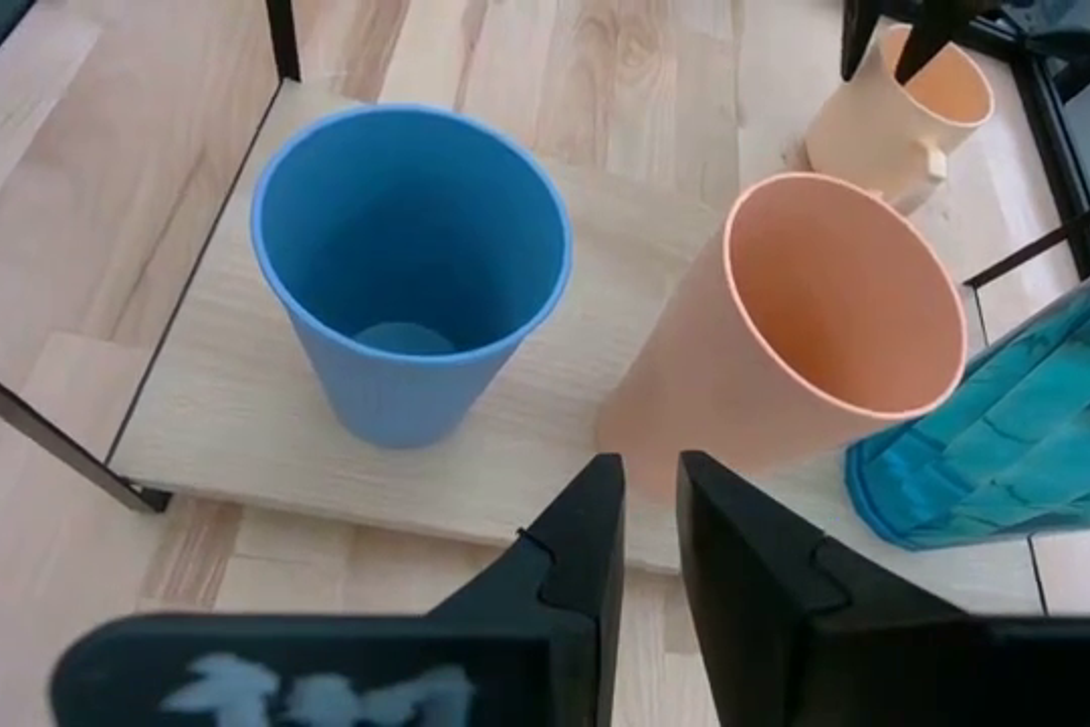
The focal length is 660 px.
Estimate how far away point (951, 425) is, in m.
0.25
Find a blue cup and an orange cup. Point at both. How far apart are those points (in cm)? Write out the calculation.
Blue cup: pixel (408, 219), depth ≈ 21.8 cm
Orange cup: pixel (804, 352), depth ≈ 23.2 cm
Offset across the image ≈ 14.4 cm
Depth offset = 23.2 - 21.8 = 1.4 cm
Total distance = √(offset across the image² + depth offset²) = √(14.4² + 1.4²) = 14.5 cm
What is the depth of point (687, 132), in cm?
44.0
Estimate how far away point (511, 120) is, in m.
0.40
